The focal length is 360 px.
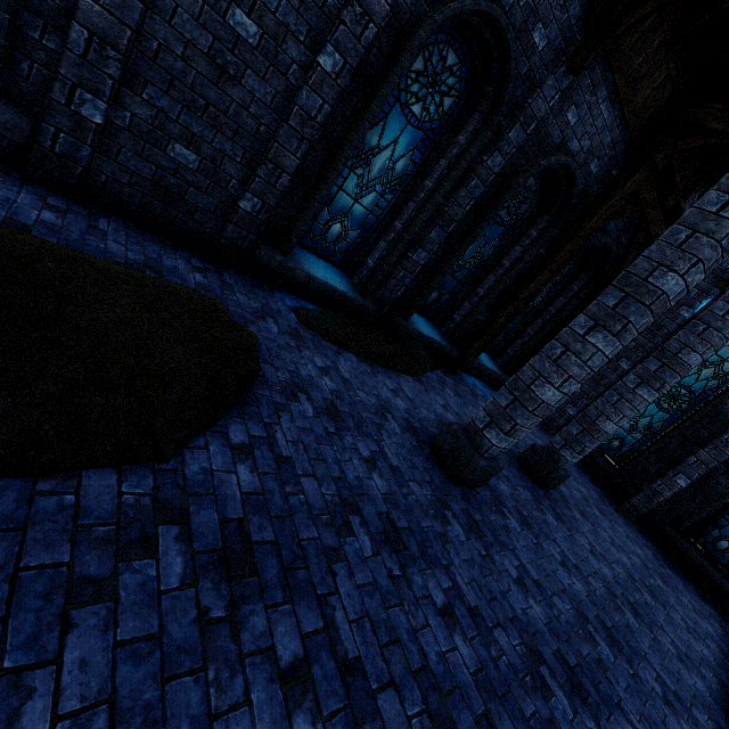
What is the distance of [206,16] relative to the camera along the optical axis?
372 cm

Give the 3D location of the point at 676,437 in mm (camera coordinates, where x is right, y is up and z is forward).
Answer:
(8153, -1923, 9539)

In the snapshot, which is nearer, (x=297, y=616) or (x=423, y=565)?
(x=297, y=616)

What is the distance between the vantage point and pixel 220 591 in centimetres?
201

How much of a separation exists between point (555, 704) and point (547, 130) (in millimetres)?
7696

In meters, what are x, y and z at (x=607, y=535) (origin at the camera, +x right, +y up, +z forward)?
(4.84, -3.41, 7.25)

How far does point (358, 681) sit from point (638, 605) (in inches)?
227

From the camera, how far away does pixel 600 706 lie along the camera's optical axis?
3.27m

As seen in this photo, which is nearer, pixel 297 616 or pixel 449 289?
pixel 297 616

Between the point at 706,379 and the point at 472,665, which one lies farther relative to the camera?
the point at 706,379

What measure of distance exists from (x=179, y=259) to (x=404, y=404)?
378cm

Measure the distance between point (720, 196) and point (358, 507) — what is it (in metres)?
4.66

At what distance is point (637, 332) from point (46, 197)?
6587 mm

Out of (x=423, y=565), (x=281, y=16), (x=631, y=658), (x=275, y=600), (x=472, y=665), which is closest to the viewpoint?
(x=275, y=600)

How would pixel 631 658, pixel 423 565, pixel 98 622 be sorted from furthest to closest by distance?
pixel 631 658
pixel 423 565
pixel 98 622

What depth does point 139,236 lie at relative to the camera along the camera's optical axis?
449 cm

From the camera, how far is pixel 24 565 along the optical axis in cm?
159

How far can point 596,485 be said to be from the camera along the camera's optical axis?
33.1ft

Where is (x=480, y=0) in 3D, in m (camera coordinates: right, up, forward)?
(1.39, 4.39, 4.39)

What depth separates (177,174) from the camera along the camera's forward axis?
14.8 ft

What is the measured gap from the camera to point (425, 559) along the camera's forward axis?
129 inches

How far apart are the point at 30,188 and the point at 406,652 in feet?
18.0

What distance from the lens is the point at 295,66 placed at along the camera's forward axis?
4281 mm
